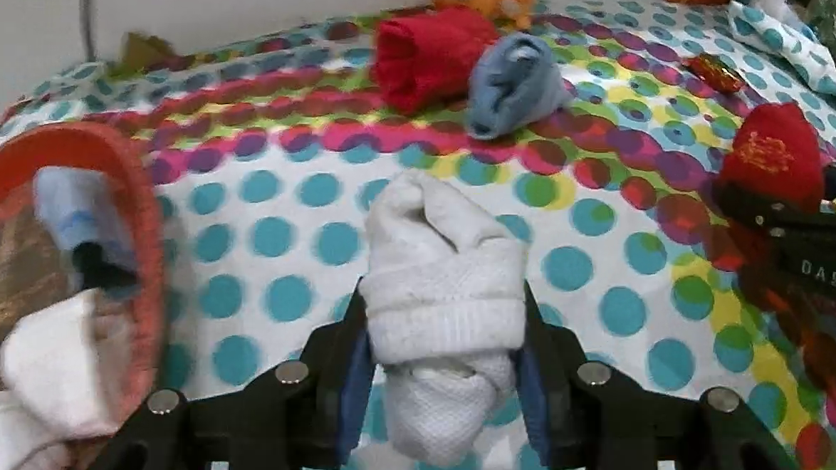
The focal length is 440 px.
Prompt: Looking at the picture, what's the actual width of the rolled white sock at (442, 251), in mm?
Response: 36 millimetres

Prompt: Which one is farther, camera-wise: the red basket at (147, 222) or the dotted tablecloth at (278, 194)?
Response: the dotted tablecloth

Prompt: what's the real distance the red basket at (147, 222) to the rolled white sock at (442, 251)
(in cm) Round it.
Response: 14 centimetres

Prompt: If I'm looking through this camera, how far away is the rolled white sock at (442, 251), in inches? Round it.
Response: 4 inches

